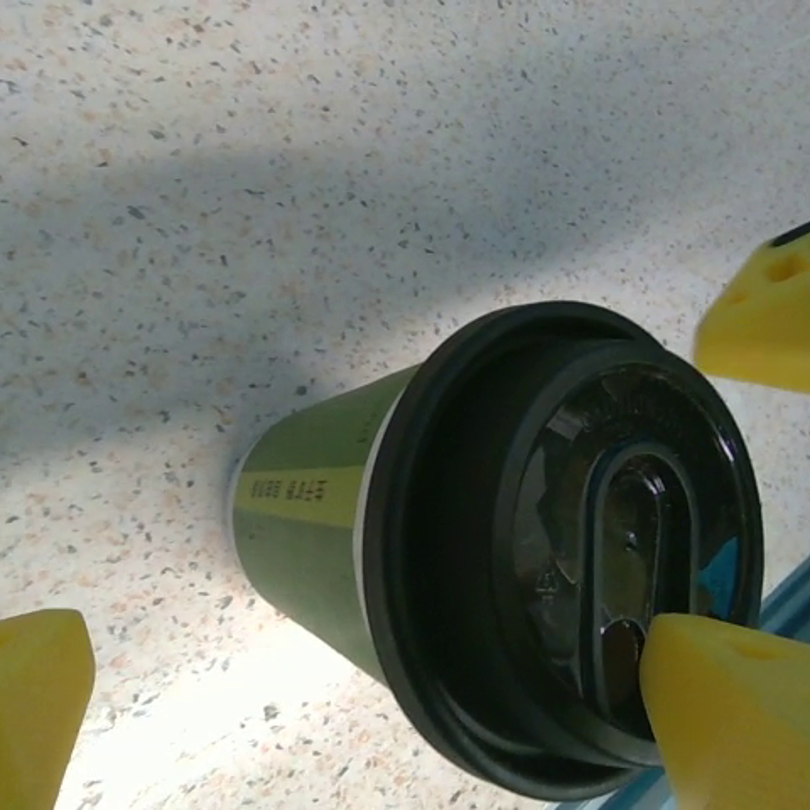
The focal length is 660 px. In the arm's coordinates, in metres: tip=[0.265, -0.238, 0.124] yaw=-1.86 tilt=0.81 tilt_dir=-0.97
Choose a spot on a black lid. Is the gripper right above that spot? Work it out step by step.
Black lid: pixel (557, 540)
Where the gripper would land: (150, 564)
Error right in the image ≈ 0.031 m
Error up in the image ≈ 0.014 m
Image right, in the arm's axes = (cos(yaw), sin(yaw)) = (cos(-1.86), sin(-1.86)) = (-0.285, -0.958)
Image up, in the arm's axes = (-sin(yaw), cos(yaw)) = (0.958, -0.285)
Move = error right × image right + error up × image up = 0.031 × (-0.285, -0.958) + 0.014 × (0.958, -0.285) = (0.005, -0.034) m
Target = tip + move = (0.265, -0.238) + (0.005, -0.034) = (0.270, -0.272) m
Length of the move = √(0.005² + (-0.034)²) = 0.034 m
Lined up (within 0.02 m)? 0.034 ≥ 0.02, so no
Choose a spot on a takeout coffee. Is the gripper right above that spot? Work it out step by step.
Takeout coffee: pixel (316, 532)
Where the gripper would land: (150, 564)
Error right in the image ≈ 0.011 m
Error up in the image ≈ 0.013 m
Image right, in the arm's axes = (cos(yaw), sin(yaw)) = (cos(-1.86), sin(-1.86)) = (-0.285, -0.958)
Image up, in the arm's axes = (-sin(yaw), cos(yaw)) = (0.958, -0.285)
Move = error right × image right + error up × image up = 0.011 × (-0.285, -0.958) + 0.013 × (0.958, -0.285) = (0.009, -0.014) m
Target = tip + move = (0.265, -0.238) + (0.009, -0.014) = (0.274, -0.252) m
Length of the move = √(0.009² + (-0.014)²) = 0.017 m
Lined up (within 0.02 m)? 0.017 < 0.02, so yes
